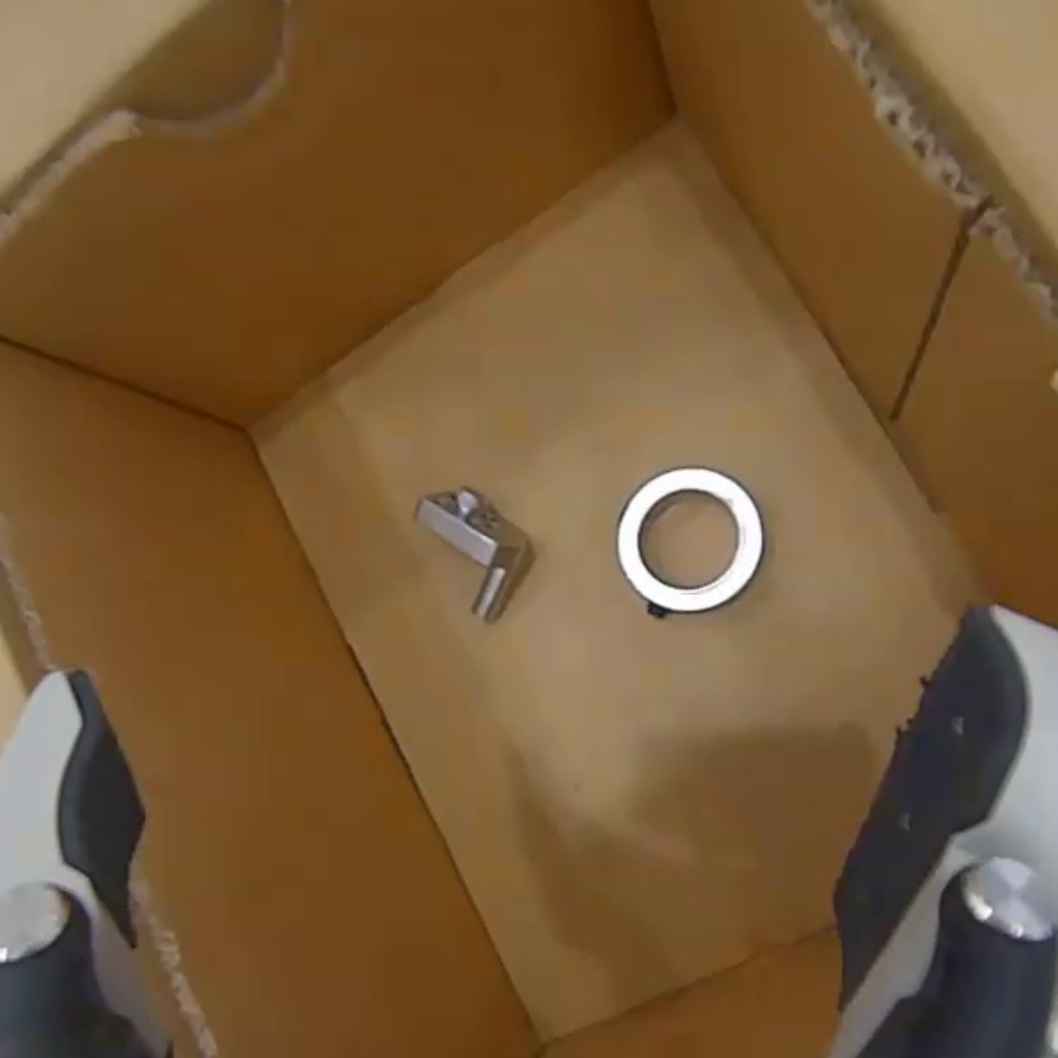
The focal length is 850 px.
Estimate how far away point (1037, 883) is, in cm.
7.3
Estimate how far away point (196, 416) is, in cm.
34.2
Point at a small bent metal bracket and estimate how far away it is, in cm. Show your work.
Location: (487, 547)
Edge pixels: (448, 490), (512, 595)
Size in the image = √((512 - 448)² + (595 - 490)²) = 123 px
True size ≈ 4.7 cm
Distance from the camera = focal length · true size / size in the image = 850 · 4.7 / 123 = 32.5 cm
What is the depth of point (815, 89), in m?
0.177
